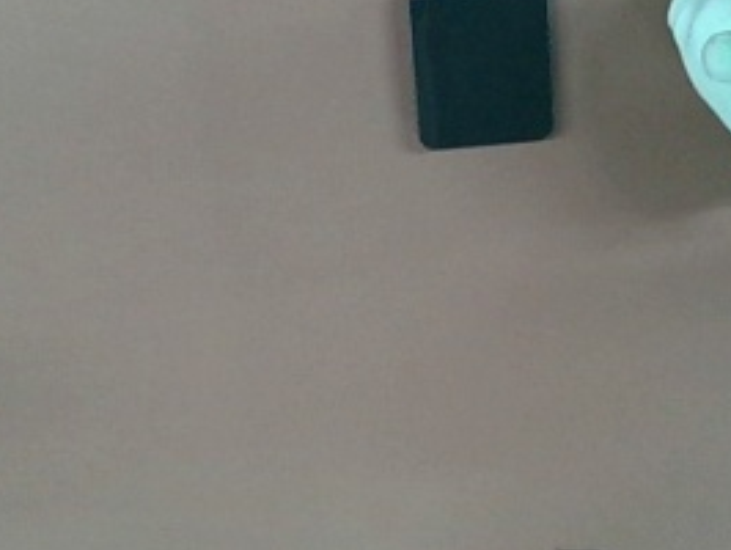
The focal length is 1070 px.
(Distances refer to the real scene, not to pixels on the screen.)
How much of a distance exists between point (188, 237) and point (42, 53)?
128mm

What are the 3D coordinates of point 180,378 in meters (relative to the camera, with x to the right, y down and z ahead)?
(-0.108, 0.059, 0.620)

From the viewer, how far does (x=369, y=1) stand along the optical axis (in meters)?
0.549

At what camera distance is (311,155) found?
576 millimetres

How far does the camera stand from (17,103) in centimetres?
56.8

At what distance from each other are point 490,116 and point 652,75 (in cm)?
8.9

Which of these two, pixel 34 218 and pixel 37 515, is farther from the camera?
pixel 37 515

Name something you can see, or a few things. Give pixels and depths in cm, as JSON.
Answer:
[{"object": "phone", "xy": [479, 64], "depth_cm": 54.7}]

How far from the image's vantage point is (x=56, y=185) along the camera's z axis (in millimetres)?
583

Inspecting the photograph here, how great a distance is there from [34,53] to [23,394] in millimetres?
202

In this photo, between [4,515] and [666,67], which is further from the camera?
[4,515]

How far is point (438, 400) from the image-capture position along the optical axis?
62.4 cm

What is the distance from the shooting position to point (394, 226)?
59.0 cm

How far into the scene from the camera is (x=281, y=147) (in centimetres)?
57.5

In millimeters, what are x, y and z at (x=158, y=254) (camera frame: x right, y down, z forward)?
(-117, -12, 596)

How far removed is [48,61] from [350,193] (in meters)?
0.179

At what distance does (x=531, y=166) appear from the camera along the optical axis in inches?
22.74
